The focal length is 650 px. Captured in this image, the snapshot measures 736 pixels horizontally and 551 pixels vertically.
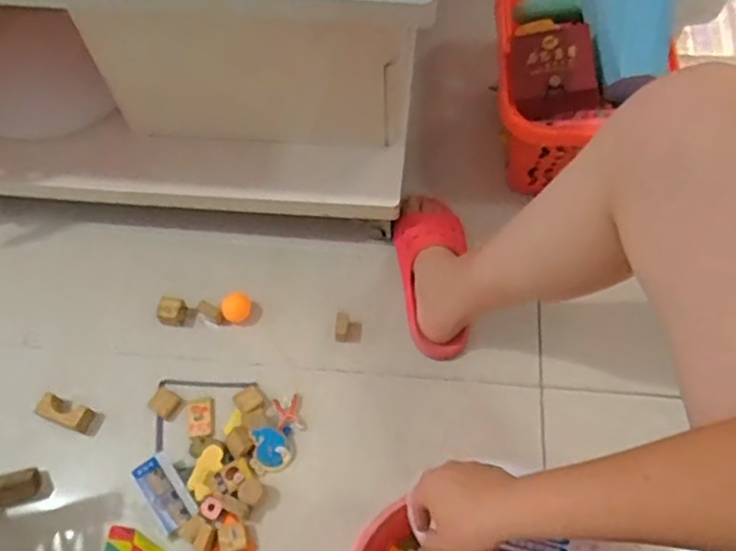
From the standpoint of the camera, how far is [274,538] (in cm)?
77.6

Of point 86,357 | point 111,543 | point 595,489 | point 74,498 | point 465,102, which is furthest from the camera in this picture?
point 465,102

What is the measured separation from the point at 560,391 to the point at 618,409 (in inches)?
2.96

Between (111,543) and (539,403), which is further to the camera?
(539,403)

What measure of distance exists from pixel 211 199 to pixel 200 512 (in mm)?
411

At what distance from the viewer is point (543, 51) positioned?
0.867 meters

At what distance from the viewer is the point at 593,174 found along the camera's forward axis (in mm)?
518

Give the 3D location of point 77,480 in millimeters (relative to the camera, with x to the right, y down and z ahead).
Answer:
(-366, 258, 816)

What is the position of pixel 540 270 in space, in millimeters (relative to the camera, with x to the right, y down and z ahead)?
(161, -5, 605)

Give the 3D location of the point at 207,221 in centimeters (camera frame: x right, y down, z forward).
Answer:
(-23.8, -8.0, 95.9)

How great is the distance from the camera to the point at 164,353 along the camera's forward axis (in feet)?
2.927

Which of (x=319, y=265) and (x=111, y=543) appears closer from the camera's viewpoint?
(x=111, y=543)

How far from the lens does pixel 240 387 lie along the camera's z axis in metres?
0.858

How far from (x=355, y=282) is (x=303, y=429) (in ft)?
0.739

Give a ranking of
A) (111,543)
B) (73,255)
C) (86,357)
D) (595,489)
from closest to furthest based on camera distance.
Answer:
(595,489)
(111,543)
(86,357)
(73,255)

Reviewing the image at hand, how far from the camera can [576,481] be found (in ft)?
1.479

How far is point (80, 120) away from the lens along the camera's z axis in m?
0.934

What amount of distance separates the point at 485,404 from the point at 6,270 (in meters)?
0.719

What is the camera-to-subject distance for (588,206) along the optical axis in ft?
1.750

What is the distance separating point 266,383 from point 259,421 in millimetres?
58

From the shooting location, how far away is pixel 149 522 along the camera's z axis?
78.3cm

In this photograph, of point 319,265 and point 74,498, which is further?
point 319,265

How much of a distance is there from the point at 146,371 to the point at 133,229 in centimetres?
24.6
